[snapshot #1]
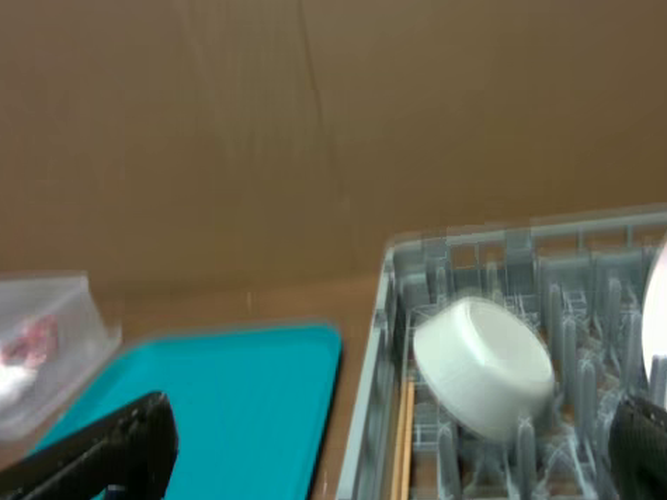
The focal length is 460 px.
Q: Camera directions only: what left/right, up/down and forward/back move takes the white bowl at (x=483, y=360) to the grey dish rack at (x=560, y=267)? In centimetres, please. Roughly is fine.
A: 13 centimetres to the right / 6 centimetres up / 20 centimetres forward
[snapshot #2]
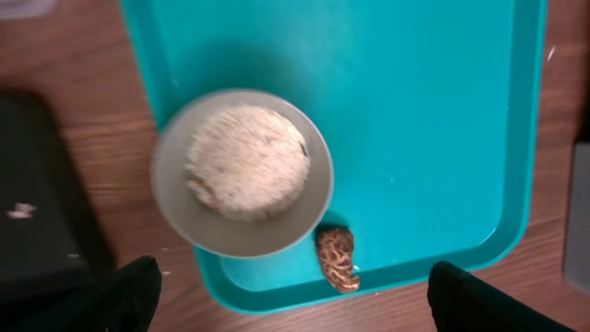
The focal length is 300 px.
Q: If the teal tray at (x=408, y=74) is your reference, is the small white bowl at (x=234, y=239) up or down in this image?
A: Down
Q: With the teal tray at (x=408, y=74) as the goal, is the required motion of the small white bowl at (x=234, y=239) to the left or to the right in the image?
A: Right
